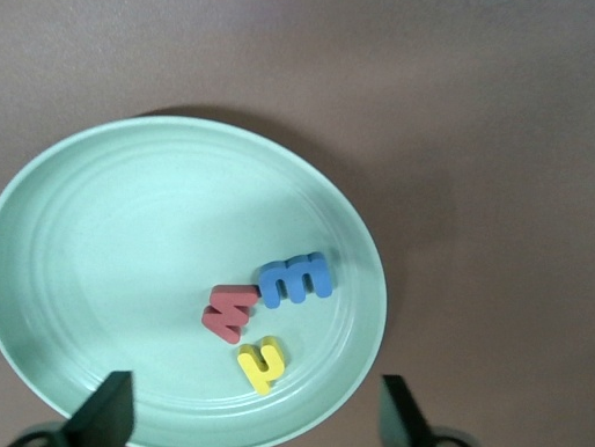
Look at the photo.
Fingertips: closer than 10 inches to the pale green plate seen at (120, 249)?
A) Yes
B) No
=> A
